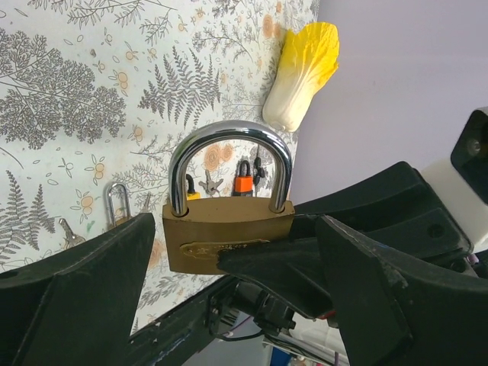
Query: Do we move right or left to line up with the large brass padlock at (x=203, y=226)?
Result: Left, judging by the image.
